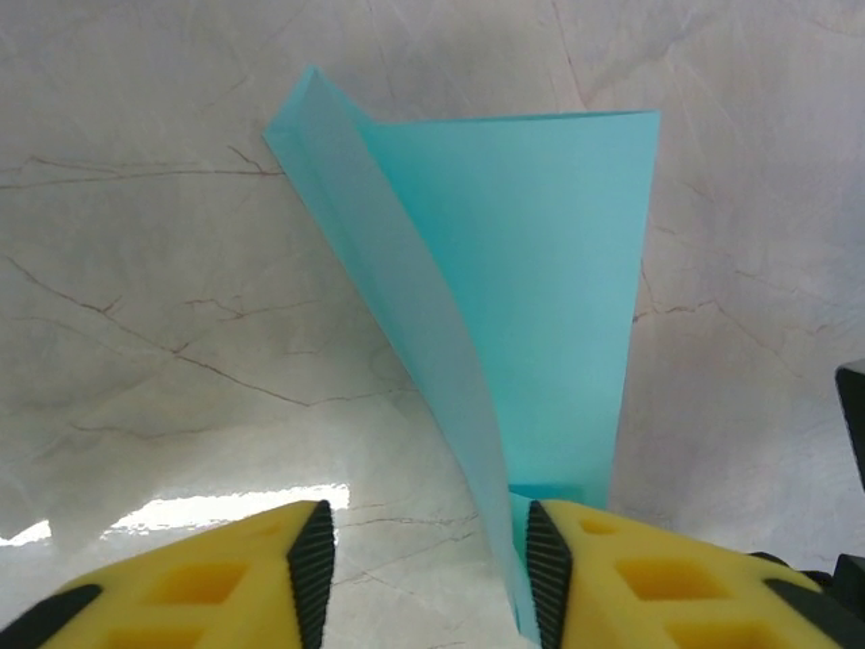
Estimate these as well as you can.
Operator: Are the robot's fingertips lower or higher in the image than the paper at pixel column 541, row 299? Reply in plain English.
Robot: The robot's fingertips are lower in the image.
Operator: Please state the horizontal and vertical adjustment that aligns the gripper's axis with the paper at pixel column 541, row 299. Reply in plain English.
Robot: Aligning the claw with the paper at pixel column 541, row 299 in gripper coordinates takes 2.5 cm right and 2.6 cm up.
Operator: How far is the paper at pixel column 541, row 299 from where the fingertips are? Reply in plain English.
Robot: The paper at pixel column 541, row 299 lies roughly 5.4 cm from the fingertips.
